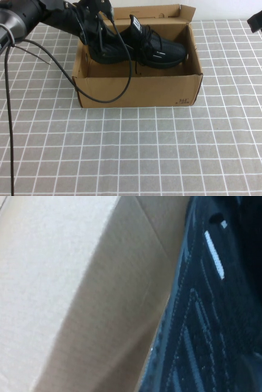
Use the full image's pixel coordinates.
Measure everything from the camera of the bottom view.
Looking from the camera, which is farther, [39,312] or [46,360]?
[39,312]

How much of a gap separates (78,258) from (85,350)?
5.5cm

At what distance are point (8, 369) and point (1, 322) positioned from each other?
50 mm

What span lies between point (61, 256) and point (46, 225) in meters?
0.05

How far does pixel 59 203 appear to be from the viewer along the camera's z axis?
26.7 cm

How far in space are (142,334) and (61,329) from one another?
10.5cm

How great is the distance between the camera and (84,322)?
0.21m

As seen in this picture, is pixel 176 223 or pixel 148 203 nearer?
pixel 148 203

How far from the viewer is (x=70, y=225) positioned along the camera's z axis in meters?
0.24

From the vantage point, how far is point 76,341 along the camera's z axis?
208 millimetres

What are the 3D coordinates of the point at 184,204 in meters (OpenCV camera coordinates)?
(0.043, -0.072, 0.300)

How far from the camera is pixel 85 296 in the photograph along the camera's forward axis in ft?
0.68

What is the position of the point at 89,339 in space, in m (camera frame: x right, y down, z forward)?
(-0.025, 0.027, 0.220)

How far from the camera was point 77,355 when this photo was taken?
21.2 cm

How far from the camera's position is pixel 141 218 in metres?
0.24

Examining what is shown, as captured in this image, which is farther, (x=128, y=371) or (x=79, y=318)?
(x=128, y=371)

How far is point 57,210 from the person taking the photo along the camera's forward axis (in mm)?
265
